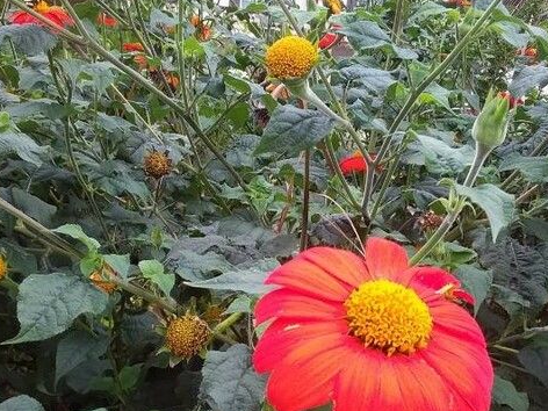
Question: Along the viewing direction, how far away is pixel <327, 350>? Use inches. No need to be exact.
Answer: about 15 inches

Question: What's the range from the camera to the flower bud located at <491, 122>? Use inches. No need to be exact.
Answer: about 17 inches

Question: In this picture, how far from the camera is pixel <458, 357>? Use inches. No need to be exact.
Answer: about 15 inches

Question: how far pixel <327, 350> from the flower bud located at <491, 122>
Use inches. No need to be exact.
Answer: about 5 inches

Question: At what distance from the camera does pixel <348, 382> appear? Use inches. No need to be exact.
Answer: about 14 inches

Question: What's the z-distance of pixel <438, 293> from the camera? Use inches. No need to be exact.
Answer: about 16 inches

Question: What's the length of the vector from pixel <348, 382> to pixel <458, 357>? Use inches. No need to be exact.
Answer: about 2 inches

